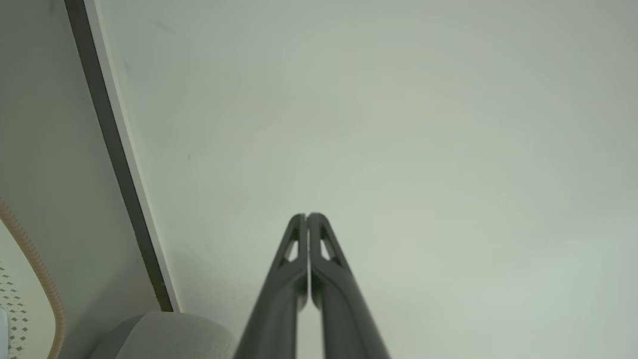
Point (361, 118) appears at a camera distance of 65.9 centimetres.
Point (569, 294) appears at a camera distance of 89.1 centimetres.
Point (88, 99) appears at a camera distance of 61.2 centimetres.
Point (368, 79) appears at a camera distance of 62.6 centimetres.
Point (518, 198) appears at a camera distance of 74.6 centimetres.
